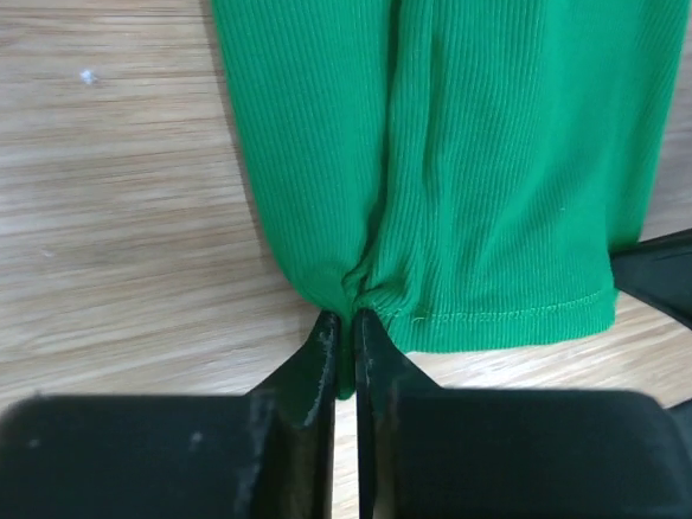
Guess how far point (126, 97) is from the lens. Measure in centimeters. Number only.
10.9
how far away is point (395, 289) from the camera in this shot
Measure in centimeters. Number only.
14.3
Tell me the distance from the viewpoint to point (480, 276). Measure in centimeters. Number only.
15.0
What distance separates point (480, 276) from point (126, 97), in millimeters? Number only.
112
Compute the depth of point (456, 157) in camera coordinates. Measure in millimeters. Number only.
135
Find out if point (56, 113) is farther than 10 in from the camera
no
